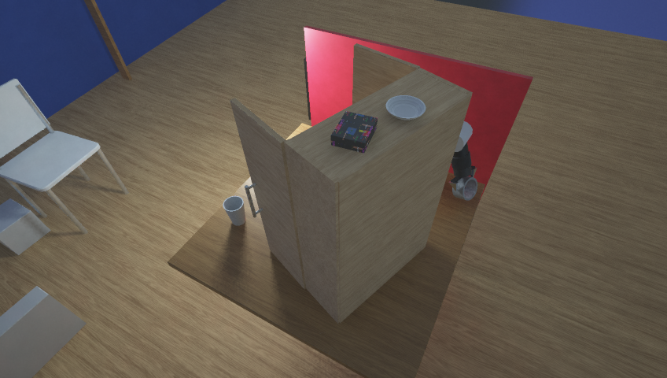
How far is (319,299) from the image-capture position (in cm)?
116.1

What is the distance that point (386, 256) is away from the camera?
1.085 m

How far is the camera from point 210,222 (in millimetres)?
1421

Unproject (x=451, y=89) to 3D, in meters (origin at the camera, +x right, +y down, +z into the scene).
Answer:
(0.284, -0.238, 0.865)

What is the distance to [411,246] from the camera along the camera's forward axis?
3.949 feet

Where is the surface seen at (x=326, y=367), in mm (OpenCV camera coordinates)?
(-38, 904, 1831)

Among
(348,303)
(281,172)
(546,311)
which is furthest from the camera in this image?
(546,311)

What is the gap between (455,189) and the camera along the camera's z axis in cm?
137.1

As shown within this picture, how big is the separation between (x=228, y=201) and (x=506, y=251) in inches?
69.62

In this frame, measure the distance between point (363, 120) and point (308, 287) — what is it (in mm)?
662

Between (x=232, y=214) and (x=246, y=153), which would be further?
(x=232, y=214)

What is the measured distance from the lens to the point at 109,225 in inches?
96.90

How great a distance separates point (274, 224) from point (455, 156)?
0.704 metres

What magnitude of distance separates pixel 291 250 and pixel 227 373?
1.109 metres

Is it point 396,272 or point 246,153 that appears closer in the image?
point 246,153

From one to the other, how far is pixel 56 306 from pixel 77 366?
336 mm

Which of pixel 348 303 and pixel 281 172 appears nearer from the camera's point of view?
pixel 281 172

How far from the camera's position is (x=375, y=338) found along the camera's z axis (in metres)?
1.109

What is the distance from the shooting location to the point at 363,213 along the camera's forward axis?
2.653ft

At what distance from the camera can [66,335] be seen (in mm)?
1913

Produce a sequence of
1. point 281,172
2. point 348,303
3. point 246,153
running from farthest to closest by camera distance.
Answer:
point 348,303 > point 246,153 > point 281,172

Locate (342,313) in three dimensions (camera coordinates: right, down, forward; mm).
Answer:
(28, 382, 1106)

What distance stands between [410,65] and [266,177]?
1.559 ft
